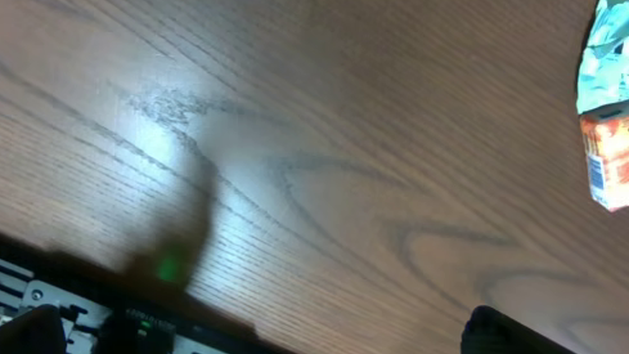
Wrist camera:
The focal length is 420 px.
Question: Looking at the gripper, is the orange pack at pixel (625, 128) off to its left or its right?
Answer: right

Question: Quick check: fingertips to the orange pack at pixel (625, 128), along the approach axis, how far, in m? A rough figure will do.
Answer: roughly 0.19 m

